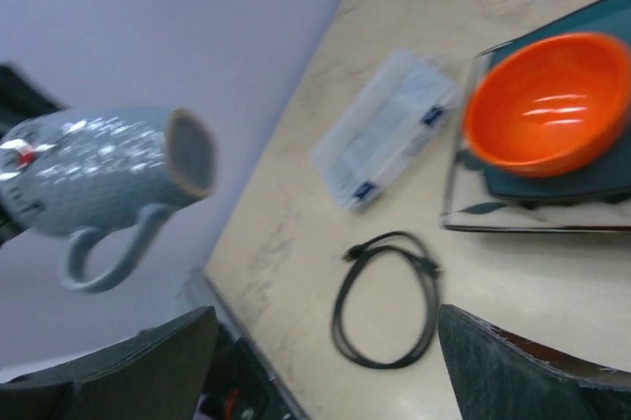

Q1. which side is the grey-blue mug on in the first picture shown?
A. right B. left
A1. B

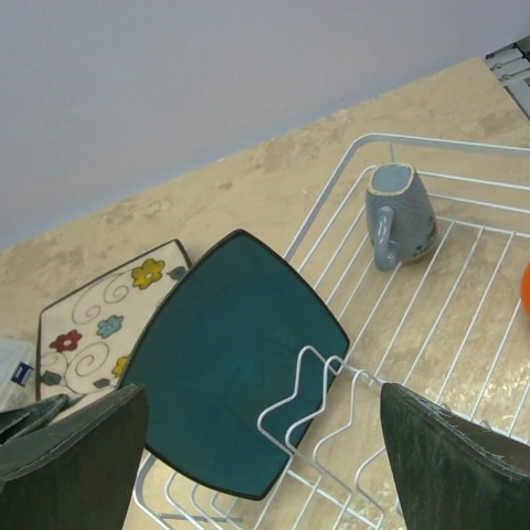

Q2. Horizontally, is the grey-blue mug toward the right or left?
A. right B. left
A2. A

